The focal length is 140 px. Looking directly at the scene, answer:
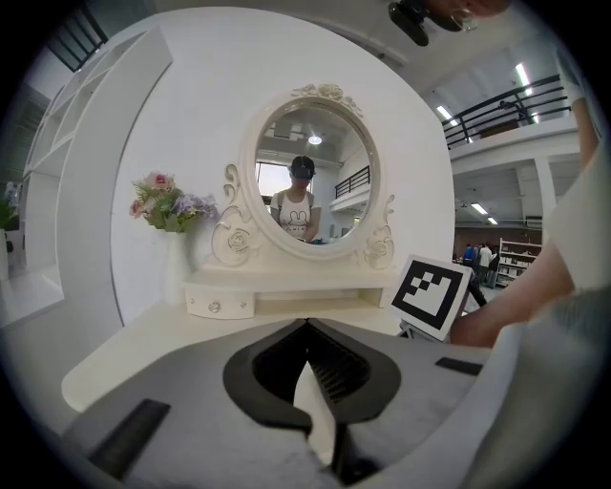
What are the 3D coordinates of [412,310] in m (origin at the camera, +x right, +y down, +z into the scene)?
(0.093, 0.057, 0.102)

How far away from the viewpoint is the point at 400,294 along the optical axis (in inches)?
4.67

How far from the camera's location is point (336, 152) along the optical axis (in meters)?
0.510

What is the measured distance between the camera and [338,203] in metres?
0.519

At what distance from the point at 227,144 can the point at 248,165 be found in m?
0.144

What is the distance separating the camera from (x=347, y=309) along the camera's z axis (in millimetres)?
413

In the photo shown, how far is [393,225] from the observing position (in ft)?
1.791

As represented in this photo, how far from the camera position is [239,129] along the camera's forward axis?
406 millimetres

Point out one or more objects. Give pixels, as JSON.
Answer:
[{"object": "oval mirror", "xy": [310, 177]}]

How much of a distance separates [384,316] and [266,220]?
17.89 inches

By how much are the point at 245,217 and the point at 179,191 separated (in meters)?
0.212

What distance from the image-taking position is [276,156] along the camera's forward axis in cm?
44.8

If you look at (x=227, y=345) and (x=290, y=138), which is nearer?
(x=227, y=345)

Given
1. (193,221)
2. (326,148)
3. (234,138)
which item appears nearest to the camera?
(193,221)

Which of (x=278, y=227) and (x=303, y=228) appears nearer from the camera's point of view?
(x=278, y=227)

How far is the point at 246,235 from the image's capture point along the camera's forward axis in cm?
40.7

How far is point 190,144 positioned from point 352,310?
0.792 m

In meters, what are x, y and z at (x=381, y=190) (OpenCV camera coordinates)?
(0.297, -0.213, 0.506)
